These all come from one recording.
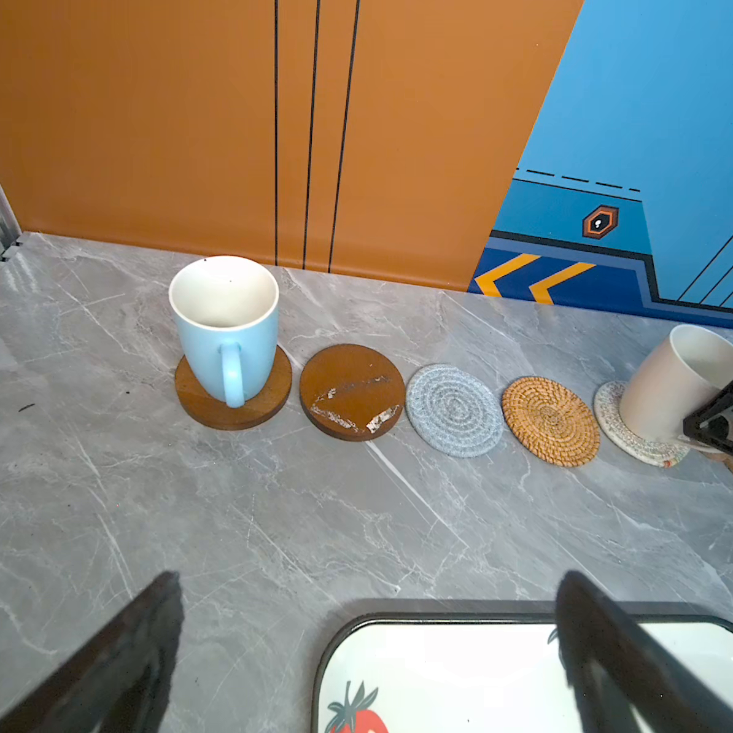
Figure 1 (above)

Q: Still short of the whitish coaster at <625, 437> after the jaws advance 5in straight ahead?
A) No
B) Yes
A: B) Yes
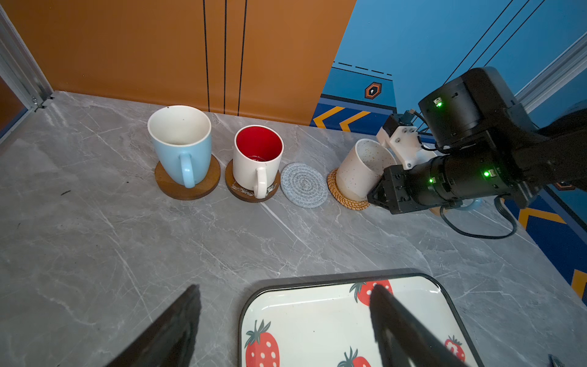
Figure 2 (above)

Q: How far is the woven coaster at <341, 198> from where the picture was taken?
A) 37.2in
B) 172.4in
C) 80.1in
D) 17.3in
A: D) 17.3in
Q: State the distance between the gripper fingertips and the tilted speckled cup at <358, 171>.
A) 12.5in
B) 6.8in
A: A) 12.5in
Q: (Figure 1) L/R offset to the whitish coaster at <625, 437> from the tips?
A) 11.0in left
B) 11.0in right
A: B) 11.0in right
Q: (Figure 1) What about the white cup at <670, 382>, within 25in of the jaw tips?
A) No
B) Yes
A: B) Yes
